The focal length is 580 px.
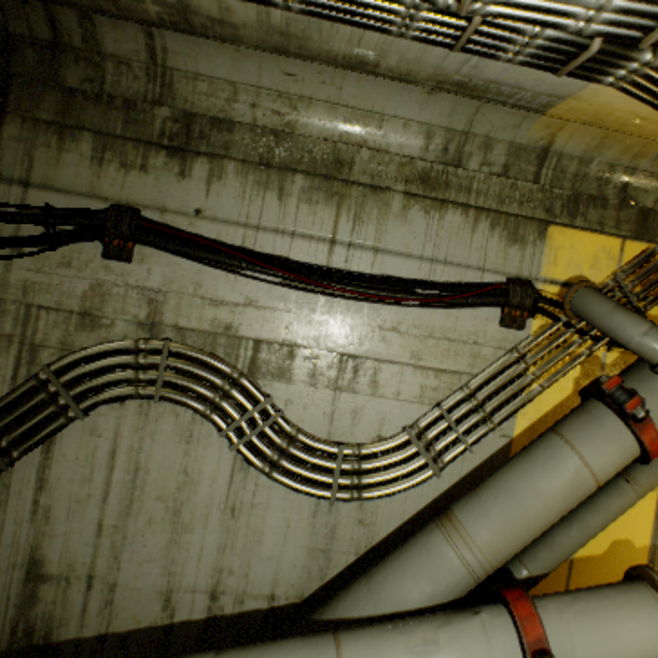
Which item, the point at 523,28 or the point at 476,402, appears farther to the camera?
the point at 476,402

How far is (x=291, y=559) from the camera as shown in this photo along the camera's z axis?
4.55 metres

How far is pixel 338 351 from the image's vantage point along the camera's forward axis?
14.5ft

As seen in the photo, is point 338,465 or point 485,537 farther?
point 338,465

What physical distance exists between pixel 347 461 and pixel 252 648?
4.39 feet

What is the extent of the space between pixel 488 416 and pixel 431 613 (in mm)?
1490

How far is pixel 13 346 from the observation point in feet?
13.9

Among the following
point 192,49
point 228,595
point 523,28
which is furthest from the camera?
point 228,595

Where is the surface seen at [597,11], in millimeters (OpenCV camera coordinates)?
(1147, -1354, 2277)

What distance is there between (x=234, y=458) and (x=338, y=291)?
4.76 ft

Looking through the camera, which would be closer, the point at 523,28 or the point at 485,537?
the point at 523,28

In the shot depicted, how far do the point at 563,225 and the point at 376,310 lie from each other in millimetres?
1651

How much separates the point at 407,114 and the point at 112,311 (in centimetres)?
260

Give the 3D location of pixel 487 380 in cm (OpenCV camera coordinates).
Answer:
(123, 38, 445)

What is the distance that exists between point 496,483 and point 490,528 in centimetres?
30

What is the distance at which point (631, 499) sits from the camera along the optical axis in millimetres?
4298

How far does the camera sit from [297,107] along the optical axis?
417 cm

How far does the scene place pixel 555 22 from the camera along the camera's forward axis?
2.41 m

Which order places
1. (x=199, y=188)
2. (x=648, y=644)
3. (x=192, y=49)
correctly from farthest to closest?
(x=199, y=188) > (x=192, y=49) > (x=648, y=644)

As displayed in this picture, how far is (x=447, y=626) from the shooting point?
3583 mm

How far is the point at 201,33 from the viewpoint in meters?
3.68

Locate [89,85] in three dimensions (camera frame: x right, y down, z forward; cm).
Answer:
(-171, -175, 409)

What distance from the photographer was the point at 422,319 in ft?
14.6
